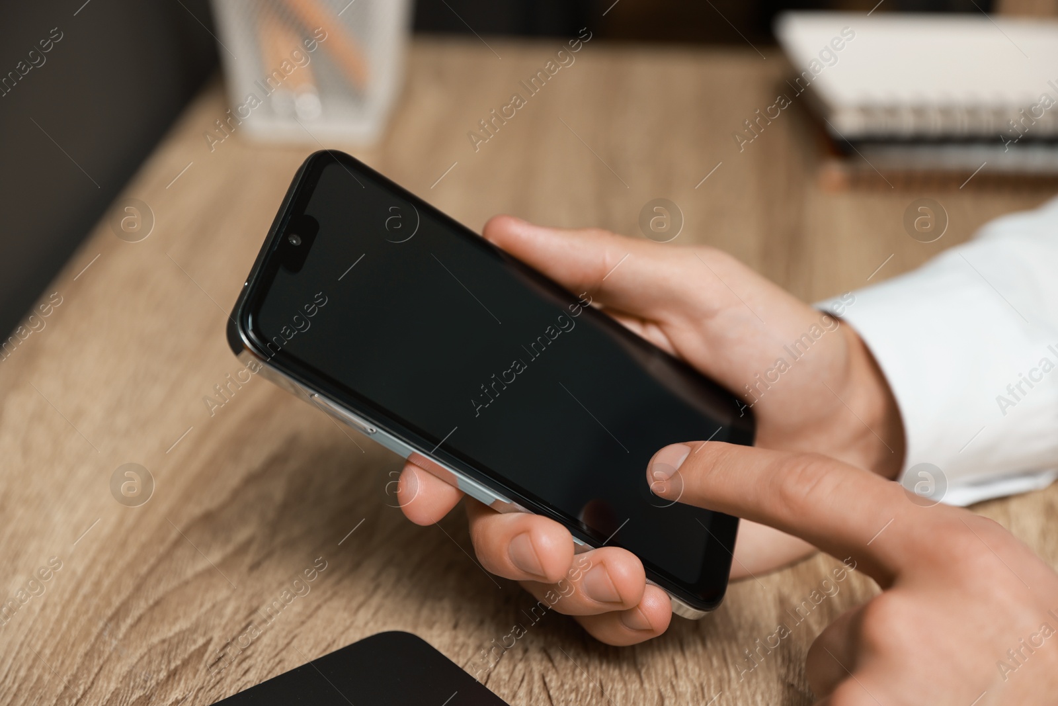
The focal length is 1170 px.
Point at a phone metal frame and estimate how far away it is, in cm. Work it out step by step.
Position in the image: (362, 421)
Edge pixels: (243, 286), (701, 616)
Span in pixels = √((701 − 243)² + (616 − 286)²) = 565 px
Actual span ≈ 12.6 cm
Distance = focal length × actual span ÷ span in pixels = 1170 × 12.6 ÷ 565 = 26.1 cm
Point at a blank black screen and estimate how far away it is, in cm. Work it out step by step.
Position in the image: (492, 370)
Edge pixels: (285, 229), (733, 530)
Span in pixels = √((733 − 285)² + (530 − 229)²) = 540 px
Actual span ≈ 12.9 cm
Distance = focal length × actual span ÷ span in pixels = 1170 × 12.9 ÷ 540 = 27.9 cm
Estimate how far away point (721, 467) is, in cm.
25.4
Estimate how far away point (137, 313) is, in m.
0.38
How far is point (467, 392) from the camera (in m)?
0.28
